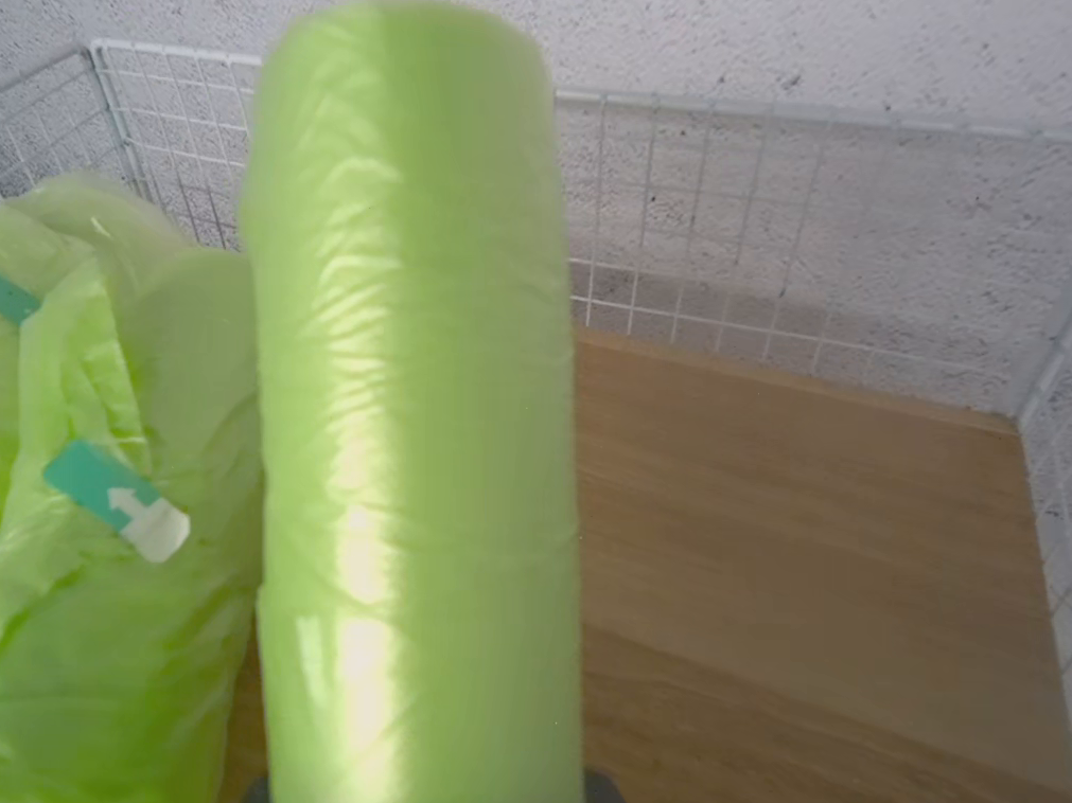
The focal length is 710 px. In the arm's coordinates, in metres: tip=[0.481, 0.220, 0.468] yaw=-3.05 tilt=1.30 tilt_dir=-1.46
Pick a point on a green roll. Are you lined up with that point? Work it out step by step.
Green roll: pixel (404, 192)
Where the gripper would land if lowered straight down: (441, 791)
Error right in the picture ≈ 0.002 m
Error up in the picture ≈ 0.028 m
Picture right, in the arm's axes = (cos(yaw), sin(yaw)) = (cos(-3.05), sin(-3.05)) = (-0.996, -0.091)
Picture up, in the arm's axes = (-sin(yaw), cos(yaw)) = (0.091, -0.996)
Move = error right × picture right + error up × picture up = 0.002 × (-0.996, -0.091) + 0.028 × (0.091, -0.996) = (0.001, -0.028) m
New position = tip + move = (0.481, 0.220) + (0.001, -0.028) = (0.482, 0.192) m
Length of the move = √(0.001² + (-0.028)²) = 0.028 m
Lined up (within 0.02 m)? 0.028 ≥ 0.02, so no
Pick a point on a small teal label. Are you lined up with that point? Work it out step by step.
Small teal label: pixel (1, 293)
Where the gripper would land if lowered straight down: (441, 791)
Error right in the picture ≈ -0.105 m
Error up in the picture ≈ 0.102 m
Picture right, in the arm's axes = (cos(yaw), sin(yaw)) = (cos(-3.05), sin(-3.05)) = (-0.996, -0.091)
Picture up, in the arm's axes = (-sin(yaw), cos(yaw)) = (0.091, -0.996)
Move = error right × picture right + error up × picture up = -0.105 × (-0.996, -0.091) + 0.102 × (0.091, -0.996) = (0.114, -0.092) m
New position = tip + move = (0.481, 0.220) + (0.114, -0.092) = (0.595, 0.128) m
Length of the move = √(0.114² + (-0.092)²) = 0.146 m
Lined up (within 0.02 m)? 0.146 ≥ 0.02, so no
